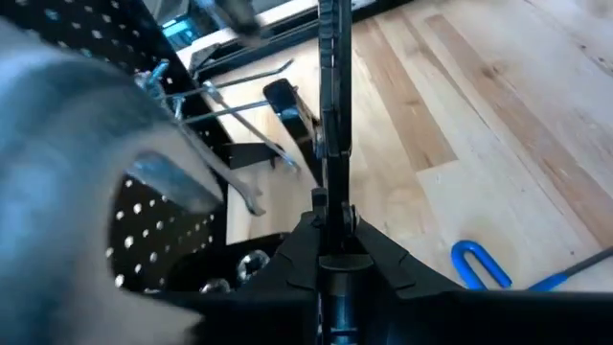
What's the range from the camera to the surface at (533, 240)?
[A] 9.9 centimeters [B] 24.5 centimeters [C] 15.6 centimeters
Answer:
[B]
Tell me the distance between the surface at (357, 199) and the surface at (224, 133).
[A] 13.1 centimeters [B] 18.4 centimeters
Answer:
[B]
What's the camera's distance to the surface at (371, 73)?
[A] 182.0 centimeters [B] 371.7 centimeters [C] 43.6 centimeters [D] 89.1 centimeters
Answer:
[C]
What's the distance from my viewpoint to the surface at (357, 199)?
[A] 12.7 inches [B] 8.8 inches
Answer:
[A]
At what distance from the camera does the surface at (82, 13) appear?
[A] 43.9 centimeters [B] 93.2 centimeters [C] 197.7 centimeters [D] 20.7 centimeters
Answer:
[D]
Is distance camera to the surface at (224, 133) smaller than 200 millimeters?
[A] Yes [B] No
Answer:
[B]
